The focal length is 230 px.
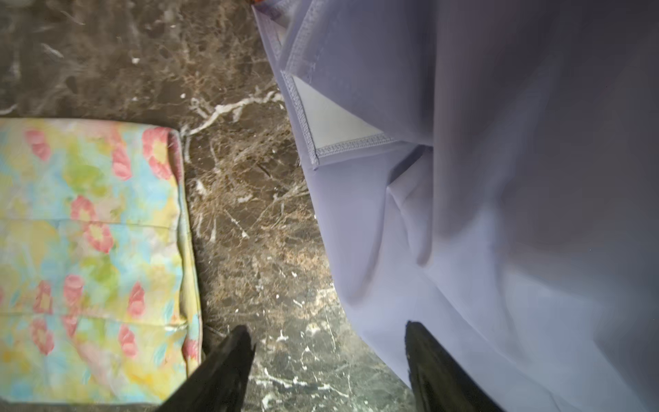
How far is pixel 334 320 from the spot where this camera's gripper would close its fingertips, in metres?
0.13

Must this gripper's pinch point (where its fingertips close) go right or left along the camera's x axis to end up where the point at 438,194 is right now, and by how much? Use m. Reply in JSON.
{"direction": "right", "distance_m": 0.061}

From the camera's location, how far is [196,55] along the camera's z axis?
19.7 cm

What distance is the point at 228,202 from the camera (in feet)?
0.71

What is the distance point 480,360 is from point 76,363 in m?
0.46

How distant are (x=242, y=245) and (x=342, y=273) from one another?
3.87 inches

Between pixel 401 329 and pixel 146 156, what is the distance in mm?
275

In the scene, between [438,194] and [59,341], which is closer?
[438,194]

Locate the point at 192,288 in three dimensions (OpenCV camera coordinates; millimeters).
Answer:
(-139, 80, 239)

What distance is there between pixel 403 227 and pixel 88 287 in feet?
1.17

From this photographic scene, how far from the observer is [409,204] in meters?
0.17

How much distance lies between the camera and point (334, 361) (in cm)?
22.0

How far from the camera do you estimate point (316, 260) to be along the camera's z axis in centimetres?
20.5

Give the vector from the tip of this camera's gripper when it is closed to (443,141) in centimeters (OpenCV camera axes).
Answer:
(5.7, -8.0, 2.0)

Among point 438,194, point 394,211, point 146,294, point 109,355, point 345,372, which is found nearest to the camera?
point 438,194

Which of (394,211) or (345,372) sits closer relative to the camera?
(394,211)

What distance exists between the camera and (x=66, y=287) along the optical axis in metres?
0.28

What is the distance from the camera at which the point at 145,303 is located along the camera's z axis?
250 millimetres

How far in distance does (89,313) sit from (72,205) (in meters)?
0.12

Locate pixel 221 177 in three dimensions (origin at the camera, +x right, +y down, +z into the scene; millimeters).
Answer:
(-97, -24, 213)

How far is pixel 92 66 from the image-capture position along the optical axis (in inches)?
8.81

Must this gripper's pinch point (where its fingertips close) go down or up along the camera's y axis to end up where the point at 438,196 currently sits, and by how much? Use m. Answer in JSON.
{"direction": "up", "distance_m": 0.055}

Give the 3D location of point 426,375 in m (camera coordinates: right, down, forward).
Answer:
(0.033, 0.053, 0.077)

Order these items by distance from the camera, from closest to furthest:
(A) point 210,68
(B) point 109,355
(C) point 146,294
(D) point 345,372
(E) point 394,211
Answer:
1. (E) point 394,211
2. (A) point 210,68
3. (D) point 345,372
4. (C) point 146,294
5. (B) point 109,355

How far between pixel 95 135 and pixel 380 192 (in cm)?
28.9

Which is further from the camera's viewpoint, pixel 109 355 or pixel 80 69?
pixel 109 355

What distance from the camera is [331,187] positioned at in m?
0.19
